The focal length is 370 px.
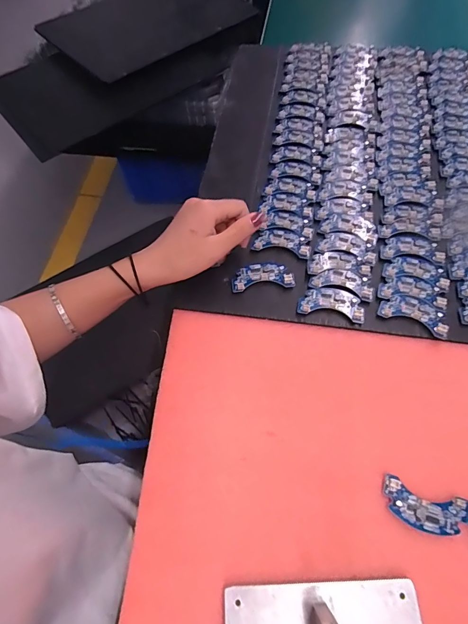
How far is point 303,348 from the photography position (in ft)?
1.227

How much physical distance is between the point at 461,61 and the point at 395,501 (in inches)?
24.02

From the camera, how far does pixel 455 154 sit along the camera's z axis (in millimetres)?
473

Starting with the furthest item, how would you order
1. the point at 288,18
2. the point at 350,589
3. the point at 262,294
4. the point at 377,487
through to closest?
the point at 288,18, the point at 262,294, the point at 377,487, the point at 350,589

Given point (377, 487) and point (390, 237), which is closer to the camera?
point (377, 487)

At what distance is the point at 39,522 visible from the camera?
31.4cm

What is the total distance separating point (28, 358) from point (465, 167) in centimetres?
53.3

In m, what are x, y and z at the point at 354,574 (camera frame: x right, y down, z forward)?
(0.092, 0.201, 0.287)

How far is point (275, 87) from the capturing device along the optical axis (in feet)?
1.797

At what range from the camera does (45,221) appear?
5.627 feet

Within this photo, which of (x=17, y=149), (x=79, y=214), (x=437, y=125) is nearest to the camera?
(x=437, y=125)

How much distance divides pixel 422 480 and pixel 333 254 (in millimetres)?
231

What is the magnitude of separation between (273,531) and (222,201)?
0.298 m

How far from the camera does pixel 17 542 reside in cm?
27.4

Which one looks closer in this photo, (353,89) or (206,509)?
(206,509)

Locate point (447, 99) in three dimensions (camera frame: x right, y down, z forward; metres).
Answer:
(0.296, -0.294, 0.518)

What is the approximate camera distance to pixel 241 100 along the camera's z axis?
0.547 m

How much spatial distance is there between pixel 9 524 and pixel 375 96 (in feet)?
2.101

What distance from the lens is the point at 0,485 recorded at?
283mm

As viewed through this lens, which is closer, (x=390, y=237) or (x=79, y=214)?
(x=390, y=237)

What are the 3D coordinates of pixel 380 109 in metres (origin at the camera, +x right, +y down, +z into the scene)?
(0.203, -0.282, 0.520)

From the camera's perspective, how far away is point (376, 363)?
36.0 cm

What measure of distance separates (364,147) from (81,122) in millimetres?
613
